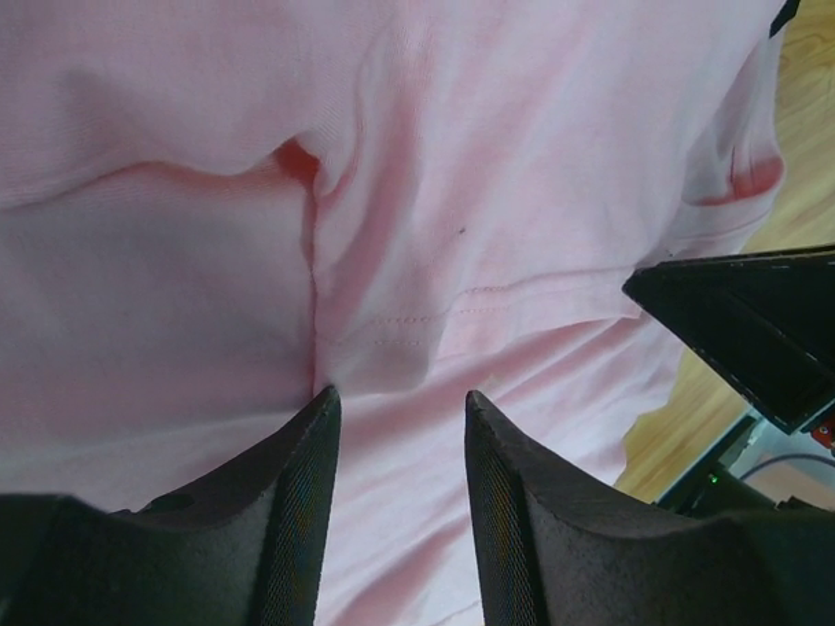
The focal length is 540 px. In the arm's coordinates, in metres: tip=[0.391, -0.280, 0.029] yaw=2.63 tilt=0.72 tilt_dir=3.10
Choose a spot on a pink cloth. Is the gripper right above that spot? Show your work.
Pink cloth: pixel (232, 205)
Going straight down, the gripper lands at: (377, 385)
Offset right in the picture ≈ -0.032 m
Offset up in the picture ≈ 0.059 m
Picture right, in the arm's axes = (cos(yaw), sin(yaw)) = (cos(2.63), sin(2.63)) = (-0.872, 0.490)
Picture up, in the arm's axes = (-sin(yaw), cos(yaw)) = (-0.490, -0.872)
Move = offset right · picture right + offset up · picture up = -0.032 · (-0.872, 0.490) + 0.059 · (-0.490, -0.872) = (-0.001, -0.067) m
New position = tip + move = (0.391, -0.280) + (-0.001, -0.067) = (0.390, -0.347) m
Distance to move = √((-0.001)² + (-0.067)²) = 0.067 m
Lined up (within 0.02 m)? 0.067 ≥ 0.02, so no
